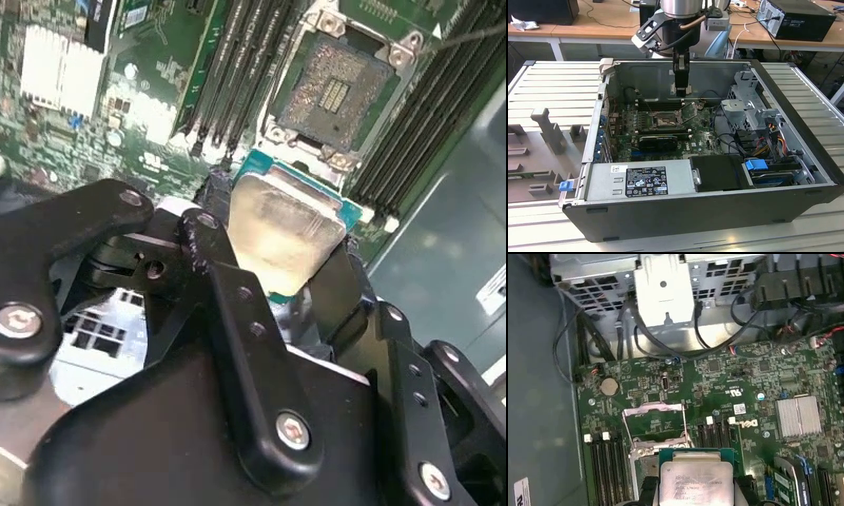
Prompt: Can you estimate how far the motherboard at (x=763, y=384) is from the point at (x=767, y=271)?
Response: Around 0.123 m

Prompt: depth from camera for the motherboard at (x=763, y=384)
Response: Around 0.298 m

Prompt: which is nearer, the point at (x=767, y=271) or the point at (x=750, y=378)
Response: The point at (x=767, y=271)

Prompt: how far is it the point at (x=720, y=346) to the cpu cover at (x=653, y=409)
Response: Around 0.105 m

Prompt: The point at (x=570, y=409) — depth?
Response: Around 0.289 m

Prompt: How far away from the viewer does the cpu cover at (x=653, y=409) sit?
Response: Around 0.299 m

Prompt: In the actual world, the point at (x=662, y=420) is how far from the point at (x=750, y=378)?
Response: Around 0.113 m

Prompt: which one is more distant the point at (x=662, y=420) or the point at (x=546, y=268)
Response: The point at (x=662, y=420)

